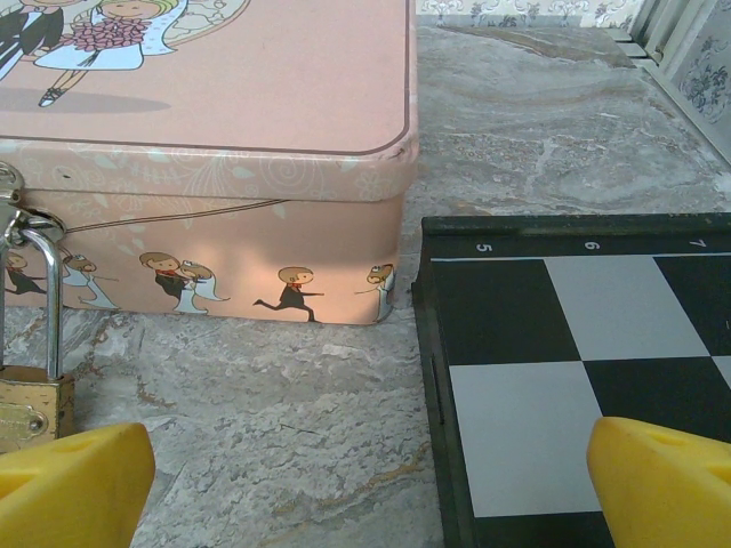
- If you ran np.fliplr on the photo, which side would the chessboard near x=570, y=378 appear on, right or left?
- left
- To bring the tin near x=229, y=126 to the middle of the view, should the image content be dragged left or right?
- right
